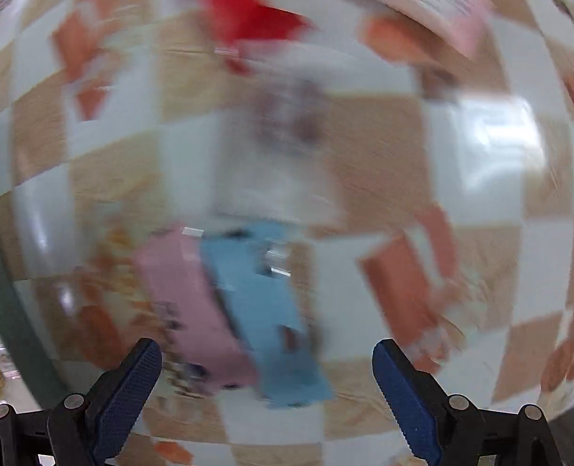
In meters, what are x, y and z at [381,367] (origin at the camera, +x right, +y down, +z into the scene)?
(0.037, 0.050, 0.098)

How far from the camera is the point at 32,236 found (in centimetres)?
12.5

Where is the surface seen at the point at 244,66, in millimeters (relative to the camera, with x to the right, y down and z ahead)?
(-16, -71, 108)

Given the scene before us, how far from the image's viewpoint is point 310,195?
0.383 ft

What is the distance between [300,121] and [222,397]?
14.1 centimetres

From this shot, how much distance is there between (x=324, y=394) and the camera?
133 millimetres

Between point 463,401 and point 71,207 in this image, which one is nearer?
point 463,401

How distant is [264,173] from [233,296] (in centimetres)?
5.5

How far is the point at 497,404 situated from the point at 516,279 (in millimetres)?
96

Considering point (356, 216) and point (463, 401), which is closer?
point (463, 401)

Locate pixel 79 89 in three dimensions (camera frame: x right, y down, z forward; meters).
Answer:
(-0.106, -0.079, 0.110)

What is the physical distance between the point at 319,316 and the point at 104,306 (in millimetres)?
112

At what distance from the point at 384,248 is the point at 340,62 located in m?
0.081

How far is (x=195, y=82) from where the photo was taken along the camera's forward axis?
110mm

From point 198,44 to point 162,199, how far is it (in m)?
0.073

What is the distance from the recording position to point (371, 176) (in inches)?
4.50

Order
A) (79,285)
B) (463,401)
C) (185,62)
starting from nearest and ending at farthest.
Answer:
(463,401)
(185,62)
(79,285)

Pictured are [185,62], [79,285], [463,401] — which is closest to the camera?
[463,401]

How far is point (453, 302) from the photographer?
122mm

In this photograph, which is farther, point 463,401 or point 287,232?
point 287,232

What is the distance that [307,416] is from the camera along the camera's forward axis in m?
0.136

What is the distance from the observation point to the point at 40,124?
0.372 ft

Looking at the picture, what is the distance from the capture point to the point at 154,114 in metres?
0.112
